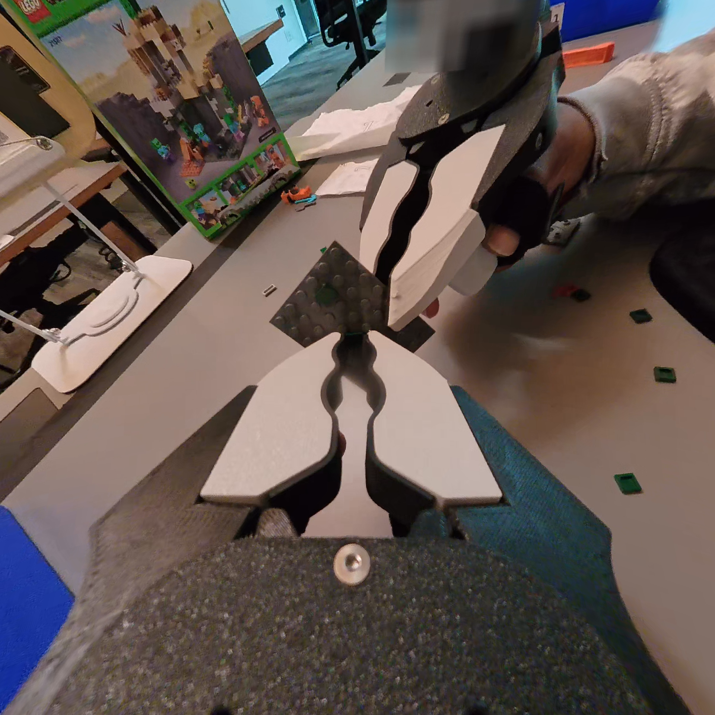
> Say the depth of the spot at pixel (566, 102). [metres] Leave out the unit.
0.168
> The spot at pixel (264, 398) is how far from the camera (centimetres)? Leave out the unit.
8.9
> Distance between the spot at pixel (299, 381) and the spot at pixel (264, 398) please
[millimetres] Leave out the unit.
12
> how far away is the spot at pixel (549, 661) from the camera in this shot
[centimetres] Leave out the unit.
4.0
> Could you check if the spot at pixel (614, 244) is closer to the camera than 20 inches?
Yes.
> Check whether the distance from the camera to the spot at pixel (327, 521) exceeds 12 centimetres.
Yes.
